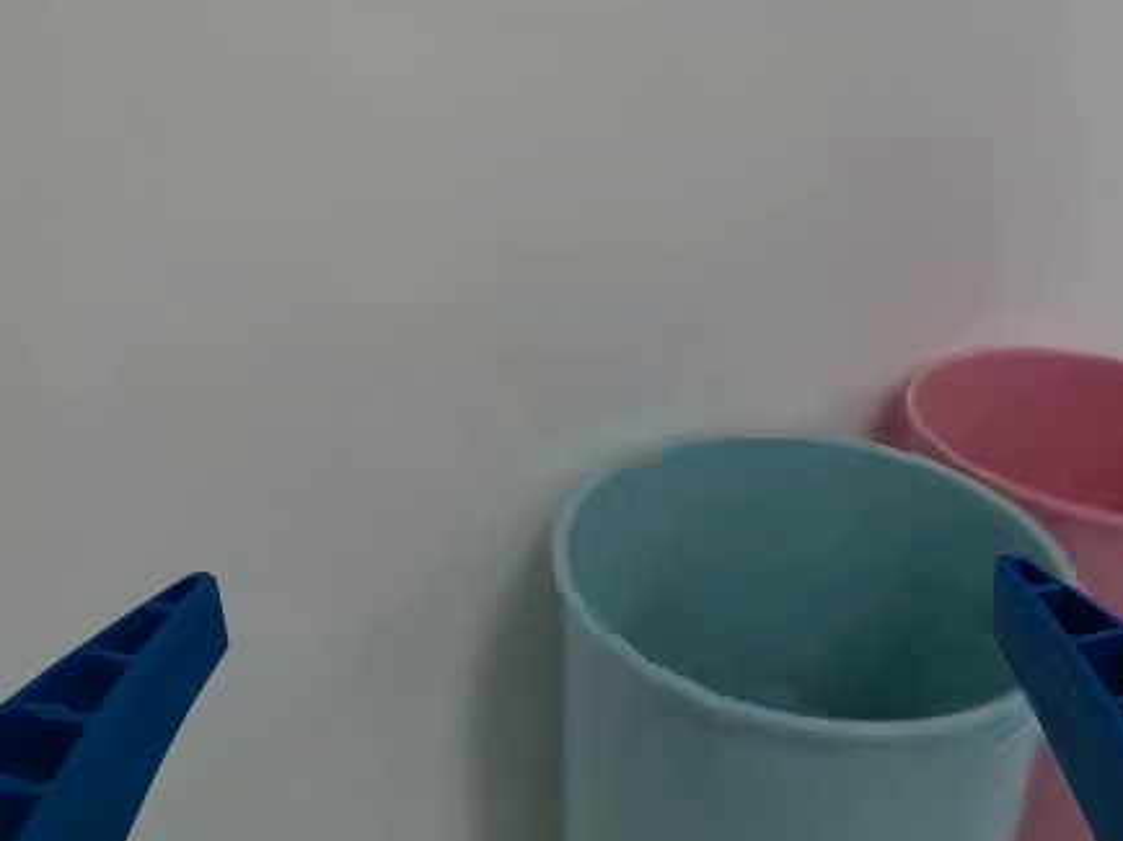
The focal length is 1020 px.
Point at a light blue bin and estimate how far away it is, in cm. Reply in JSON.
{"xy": [795, 749], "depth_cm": 26.5}
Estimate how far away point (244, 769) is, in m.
0.335
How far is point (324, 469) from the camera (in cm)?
32.0
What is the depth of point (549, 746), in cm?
41.2
